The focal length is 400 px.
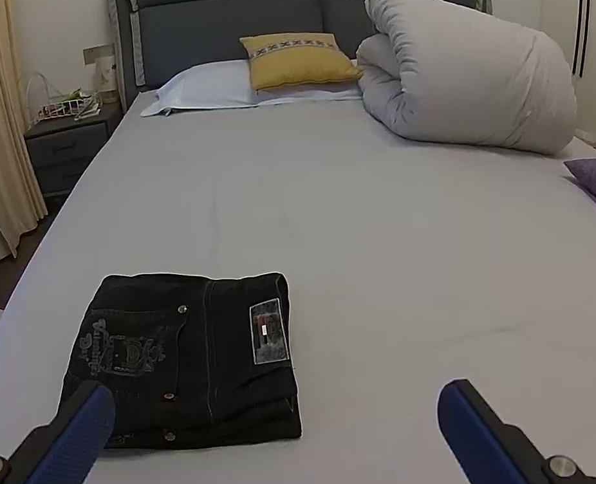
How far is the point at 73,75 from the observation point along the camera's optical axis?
5.663 feet

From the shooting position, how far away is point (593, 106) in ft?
5.729

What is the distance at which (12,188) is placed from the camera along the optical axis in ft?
4.903

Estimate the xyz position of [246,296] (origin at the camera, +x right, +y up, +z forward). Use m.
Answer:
(-0.061, -0.065, 0.466)

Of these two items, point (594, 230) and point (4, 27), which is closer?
point (594, 230)

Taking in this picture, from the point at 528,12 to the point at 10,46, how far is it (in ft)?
9.607

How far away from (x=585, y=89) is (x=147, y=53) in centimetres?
242.8

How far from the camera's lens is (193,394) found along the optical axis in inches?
14.32

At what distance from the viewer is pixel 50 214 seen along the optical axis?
1788 mm

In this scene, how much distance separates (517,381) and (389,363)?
15.9cm

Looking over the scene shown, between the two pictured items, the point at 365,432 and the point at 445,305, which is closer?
the point at 365,432

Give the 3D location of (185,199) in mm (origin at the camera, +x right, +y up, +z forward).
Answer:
(-227, 88, 777)

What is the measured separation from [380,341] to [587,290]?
1.278ft

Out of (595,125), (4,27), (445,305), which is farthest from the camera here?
(595,125)

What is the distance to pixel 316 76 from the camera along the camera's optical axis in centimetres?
144.7

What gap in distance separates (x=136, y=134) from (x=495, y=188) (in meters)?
1.081

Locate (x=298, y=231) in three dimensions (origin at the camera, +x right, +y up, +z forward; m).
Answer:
(0.001, 0.018, 0.666)

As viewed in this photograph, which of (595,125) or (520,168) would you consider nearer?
(520,168)

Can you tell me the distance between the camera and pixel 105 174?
924 mm

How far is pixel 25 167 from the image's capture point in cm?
155.5

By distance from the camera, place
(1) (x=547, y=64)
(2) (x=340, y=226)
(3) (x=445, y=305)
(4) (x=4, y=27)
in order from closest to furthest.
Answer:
1. (3) (x=445, y=305)
2. (2) (x=340, y=226)
3. (1) (x=547, y=64)
4. (4) (x=4, y=27)

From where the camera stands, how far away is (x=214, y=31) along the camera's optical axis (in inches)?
65.63

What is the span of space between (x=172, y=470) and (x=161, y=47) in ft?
6.094
